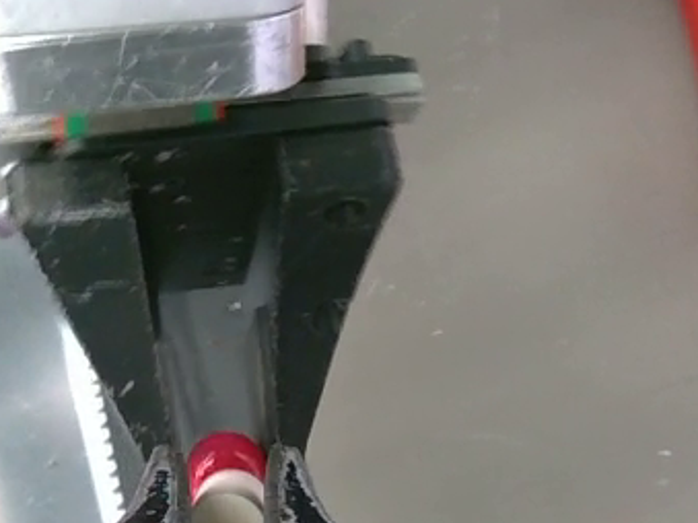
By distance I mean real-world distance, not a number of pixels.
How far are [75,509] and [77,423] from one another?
2.21 inches

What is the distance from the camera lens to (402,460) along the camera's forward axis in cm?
46.6

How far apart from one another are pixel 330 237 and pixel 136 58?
7.1cm

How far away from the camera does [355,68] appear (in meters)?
0.160

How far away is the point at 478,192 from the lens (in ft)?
1.746

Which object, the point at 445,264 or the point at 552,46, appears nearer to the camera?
the point at 445,264

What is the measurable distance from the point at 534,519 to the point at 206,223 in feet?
1.102

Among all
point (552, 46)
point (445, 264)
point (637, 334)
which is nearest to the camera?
point (637, 334)

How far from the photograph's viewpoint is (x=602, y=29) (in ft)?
1.867

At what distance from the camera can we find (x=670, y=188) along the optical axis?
20.29 inches

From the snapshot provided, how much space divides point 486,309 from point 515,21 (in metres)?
0.210

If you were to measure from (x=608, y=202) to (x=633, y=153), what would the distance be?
0.037 m

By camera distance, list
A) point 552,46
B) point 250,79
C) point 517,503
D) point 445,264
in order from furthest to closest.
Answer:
point 552,46, point 445,264, point 517,503, point 250,79

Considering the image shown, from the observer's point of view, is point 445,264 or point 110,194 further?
point 445,264

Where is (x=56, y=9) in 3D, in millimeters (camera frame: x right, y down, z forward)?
(-32, -28, 89)

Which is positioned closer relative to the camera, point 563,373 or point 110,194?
point 110,194

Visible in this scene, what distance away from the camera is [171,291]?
7.82 inches

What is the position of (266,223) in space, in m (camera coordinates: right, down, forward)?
(-0.018, -0.008, 0.180)

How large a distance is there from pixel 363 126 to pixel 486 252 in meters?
0.370

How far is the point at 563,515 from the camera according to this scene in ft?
1.453

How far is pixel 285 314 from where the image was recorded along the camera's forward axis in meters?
0.175

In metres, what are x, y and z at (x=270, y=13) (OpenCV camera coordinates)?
(-0.009, -0.029, 0.097)

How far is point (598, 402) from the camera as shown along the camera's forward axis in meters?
0.466
